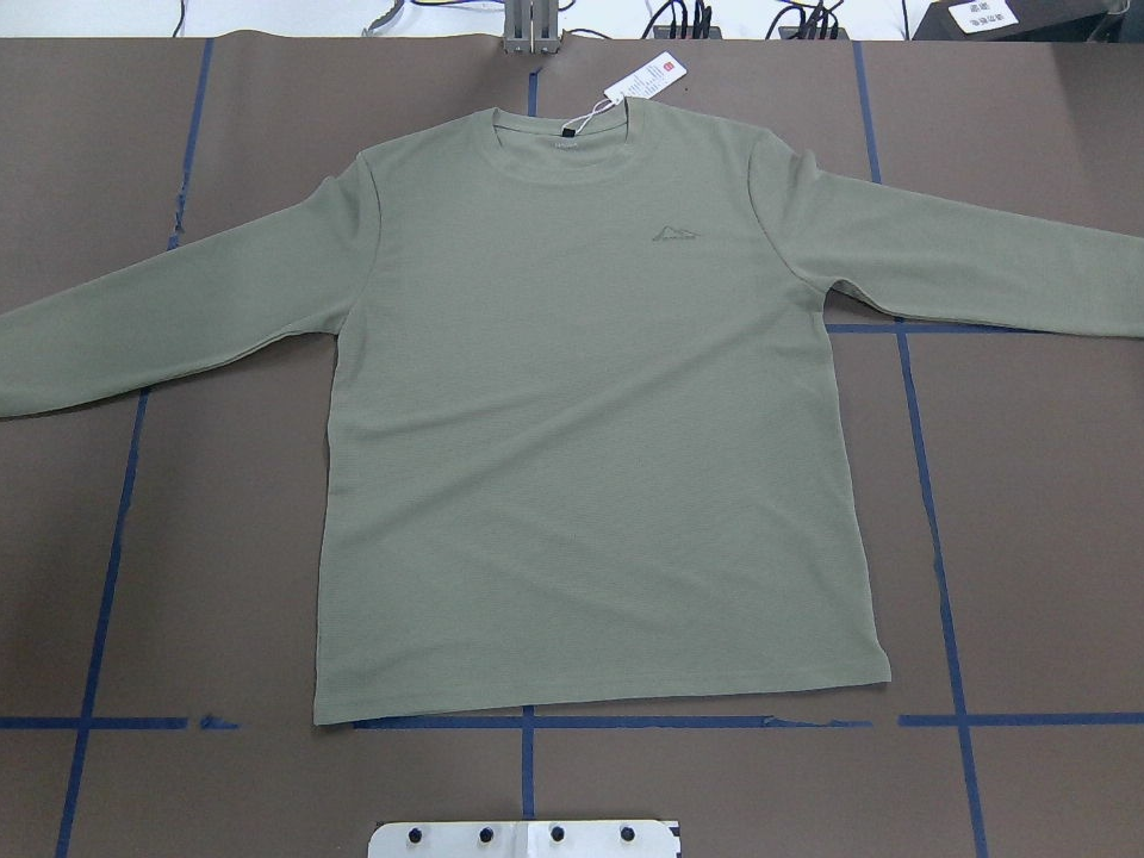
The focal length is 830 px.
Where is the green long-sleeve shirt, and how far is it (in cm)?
(586, 449), 85.2 cm
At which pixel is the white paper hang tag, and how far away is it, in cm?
(659, 74), 102.3 cm
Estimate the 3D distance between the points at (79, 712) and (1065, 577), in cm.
93.9
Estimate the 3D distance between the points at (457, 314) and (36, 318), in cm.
45.0
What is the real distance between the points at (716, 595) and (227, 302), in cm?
59.7
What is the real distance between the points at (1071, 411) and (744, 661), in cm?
44.4
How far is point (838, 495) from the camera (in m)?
0.830
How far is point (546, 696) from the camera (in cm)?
76.1
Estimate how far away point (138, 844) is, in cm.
71.5
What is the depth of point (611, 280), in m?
0.924
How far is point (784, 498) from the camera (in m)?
0.829
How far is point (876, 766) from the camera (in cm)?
74.6
